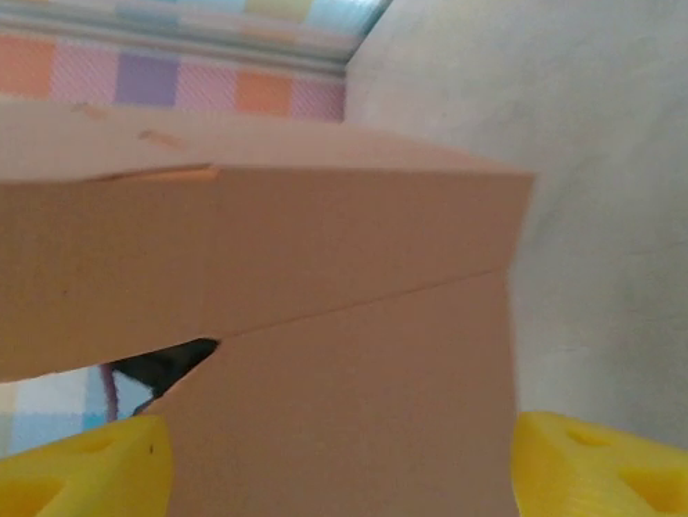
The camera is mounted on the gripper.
The camera depth at the card panel at pixel [337, 415] is 16.4 centimetres.
The camera depth at the point at [335, 117] is 86.8 centimetres.
The camera depth at the point at [288, 384] is 15.2 centimetres.
The camera depth at the point at [126, 193] is 10.7 centimetres.
The camera depth at the point at [486, 308] is 21.1 centimetres.
The camera depth at the point at [61, 496] is 6.6 centimetres.
The segment joining the point at [126, 193] and the card panel at pixel [337, 415] has a length of 9.2 centimetres.
From the look of it, the point at [677, 498] is 7.3 centimetres from the camera.
